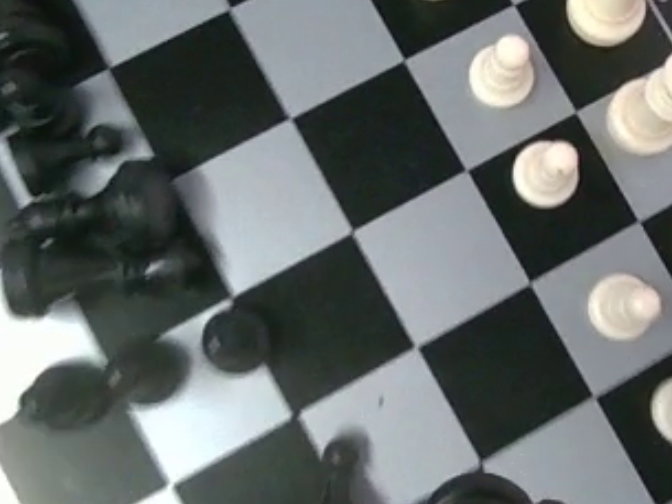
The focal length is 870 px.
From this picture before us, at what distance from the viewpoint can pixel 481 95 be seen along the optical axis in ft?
0.68

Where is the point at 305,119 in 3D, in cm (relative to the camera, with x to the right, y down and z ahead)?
(-0.7, -3.2, 21.3)

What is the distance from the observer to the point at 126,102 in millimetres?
216

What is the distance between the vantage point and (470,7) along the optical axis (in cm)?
21.3

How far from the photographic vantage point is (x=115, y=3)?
0.22 metres

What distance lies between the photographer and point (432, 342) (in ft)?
0.67

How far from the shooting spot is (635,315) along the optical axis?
0.599 ft

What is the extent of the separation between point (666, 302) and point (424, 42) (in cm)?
8.8

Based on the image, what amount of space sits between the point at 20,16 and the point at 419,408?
0.13 metres

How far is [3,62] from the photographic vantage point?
0.675 ft

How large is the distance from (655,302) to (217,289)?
3.97 inches

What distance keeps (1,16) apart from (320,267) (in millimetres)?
92

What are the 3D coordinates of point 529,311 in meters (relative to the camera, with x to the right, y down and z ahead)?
(0.047, 0.014, 0.205)

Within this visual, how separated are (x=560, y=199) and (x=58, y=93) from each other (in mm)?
119

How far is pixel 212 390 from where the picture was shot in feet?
0.68

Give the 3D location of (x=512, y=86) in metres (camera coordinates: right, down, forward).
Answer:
(0.042, -0.039, 0.202)

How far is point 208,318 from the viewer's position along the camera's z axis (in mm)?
209
